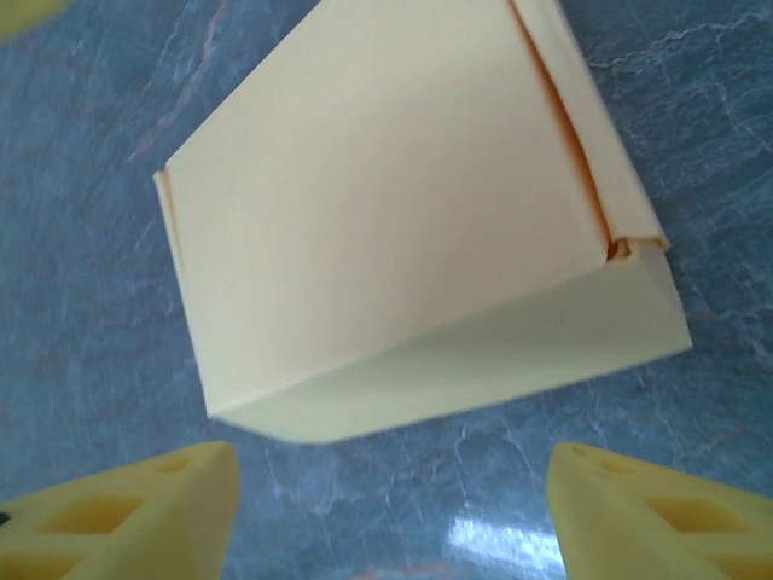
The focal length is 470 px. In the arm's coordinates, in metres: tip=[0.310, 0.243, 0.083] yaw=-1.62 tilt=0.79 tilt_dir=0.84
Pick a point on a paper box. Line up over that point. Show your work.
Paper box: pixel (414, 232)
Where the gripper would land: (522, 403)
Offset right in the picture ≈ -0.008 m
Offset up in the picture ≈ 0.048 m
Picture right, in the arm's axes = (cos(yaw), sin(yaw)) = (cos(-1.62), sin(-1.62)) = (-0.049, -0.999)
Picture up, in the arm's axes = (-sin(yaw), cos(yaw)) = (0.999, -0.049)
Move = offset right * picture right + offset up * picture up = -0.008 * (-0.049, -0.999) + 0.048 * (0.999, -0.049) = (0.048, 0.006) m
Goal = tip + move = (0.310, 0.243) + (0.048, 0.006) = (0.358, 0.249) m
Length of the move = sqrt(0.048^2 + 0.006^2) = 0.048 m
Already lined up (within 0.02 m)? 0.048 >= 0.02, so no
